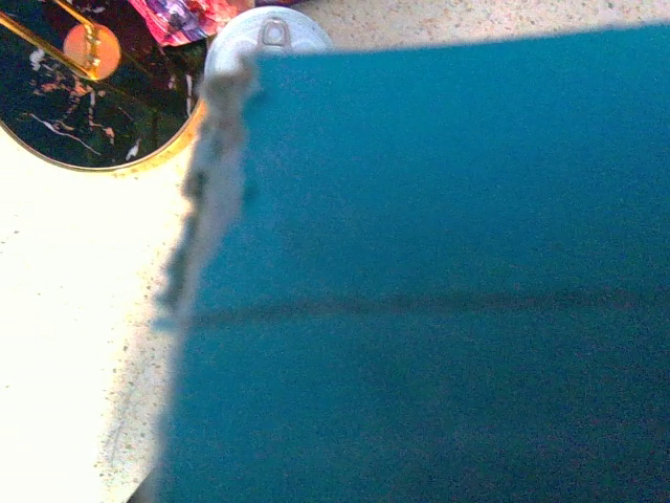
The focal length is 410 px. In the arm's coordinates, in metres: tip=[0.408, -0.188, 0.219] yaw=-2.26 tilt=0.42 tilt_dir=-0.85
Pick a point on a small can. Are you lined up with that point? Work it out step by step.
Small can: at (280, 30)
Where the gripper would land: (323, 280)
Gap right in the picture ≈ -0.025 m
Gap up in the picture ≈ 0.148 m
Picture right, in the arm's axes = (cos(yaw), sin(yaw)) = (cos(-2.26), sin(-2.26)) = (-0.636, -0.772)
Picture up, in the arm's axes = (-sin(yaw), cos(yaw)) = (0.772, -0.636)
Move = gap right · picture right + gap up · picture up = -0.025 · (-0.636, -0.772) + 0.148 · (0.772, -0.636) = (0.130, -0.075) m
Goal = tip + move = (0.408, -0.188) + (0.130, -0.075) = (0.538, -0.263) m
Distance to move = √(0.130² + (-0.075)²) = 0.150 m
Lined up (within 0.02 m)? 0.150 ≥ 0.02, so no
